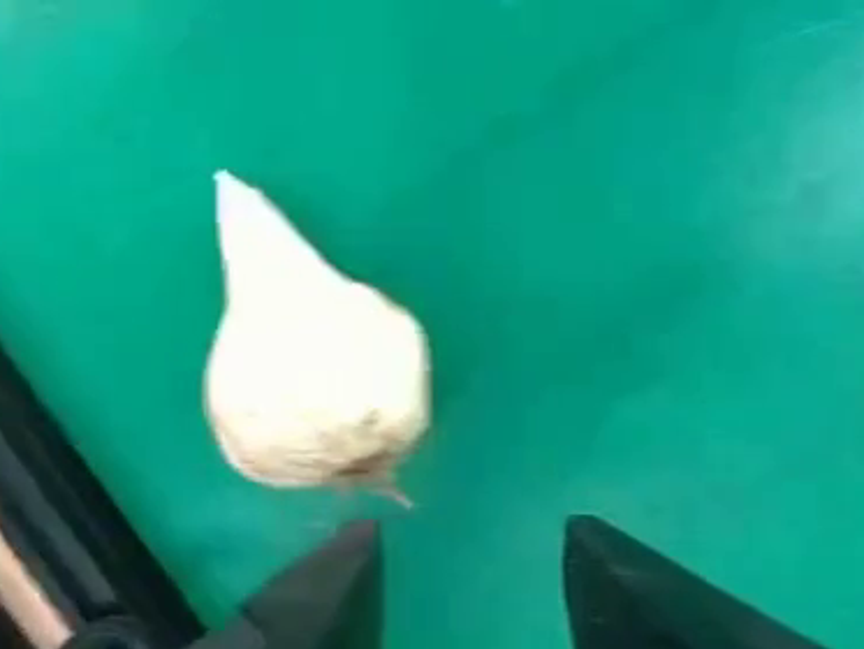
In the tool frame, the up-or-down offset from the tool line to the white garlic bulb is 2.0 cm up.
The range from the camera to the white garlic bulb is 14.0 cm.
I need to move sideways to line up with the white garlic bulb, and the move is 2.8 cm left.
